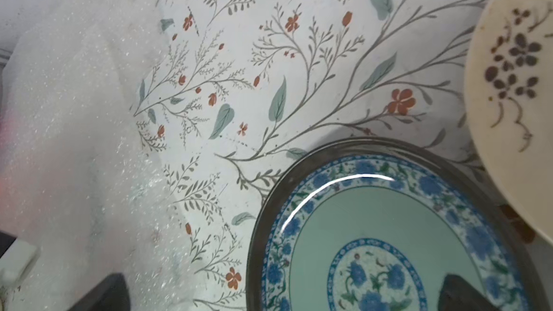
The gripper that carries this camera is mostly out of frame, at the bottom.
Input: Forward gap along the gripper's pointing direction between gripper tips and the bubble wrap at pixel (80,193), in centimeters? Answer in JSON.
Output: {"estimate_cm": 26.0}
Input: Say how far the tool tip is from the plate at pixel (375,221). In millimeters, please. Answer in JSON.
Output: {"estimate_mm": 98}
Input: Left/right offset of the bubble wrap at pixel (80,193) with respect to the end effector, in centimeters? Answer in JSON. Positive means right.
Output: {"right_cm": -26.6}
